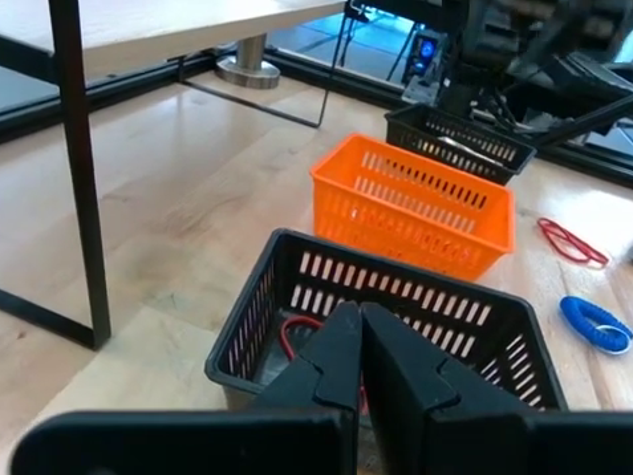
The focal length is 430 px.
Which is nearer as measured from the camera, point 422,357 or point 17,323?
point 422,357

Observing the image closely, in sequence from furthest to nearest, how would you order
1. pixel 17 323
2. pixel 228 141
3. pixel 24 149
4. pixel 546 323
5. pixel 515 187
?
pixel 515 187 → pixel 228 141 → pixel 24 149 → pixel 546 323 → pixel 17 323

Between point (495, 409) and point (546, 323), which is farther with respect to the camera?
point (546, 323)

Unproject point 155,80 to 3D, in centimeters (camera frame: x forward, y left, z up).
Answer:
(54.3, 20.3, 19.9)

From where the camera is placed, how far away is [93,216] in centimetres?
18.1

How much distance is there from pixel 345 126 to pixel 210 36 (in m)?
0.370

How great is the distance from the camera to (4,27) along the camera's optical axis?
6.02 inches

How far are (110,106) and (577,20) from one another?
484 millimetres

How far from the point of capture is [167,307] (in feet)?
0.855

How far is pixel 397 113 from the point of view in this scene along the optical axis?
1.653ft

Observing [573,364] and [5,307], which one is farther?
[573,364]

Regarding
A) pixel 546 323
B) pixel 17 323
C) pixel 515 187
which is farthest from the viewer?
pixel 515 187

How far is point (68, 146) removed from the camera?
0.529 ft

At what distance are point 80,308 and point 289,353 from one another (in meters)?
0.123

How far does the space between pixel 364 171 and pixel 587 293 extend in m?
0.225

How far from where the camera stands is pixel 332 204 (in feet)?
1.055

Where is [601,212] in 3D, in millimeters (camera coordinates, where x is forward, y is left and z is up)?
(534, -358, 31)

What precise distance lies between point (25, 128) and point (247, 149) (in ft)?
0.668

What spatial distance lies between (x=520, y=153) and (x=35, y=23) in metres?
0.485

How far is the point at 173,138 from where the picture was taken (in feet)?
1.462

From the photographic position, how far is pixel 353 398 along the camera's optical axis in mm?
61

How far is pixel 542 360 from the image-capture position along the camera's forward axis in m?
0.214

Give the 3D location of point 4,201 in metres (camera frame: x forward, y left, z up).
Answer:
(0.307, 0.224, 0.026)
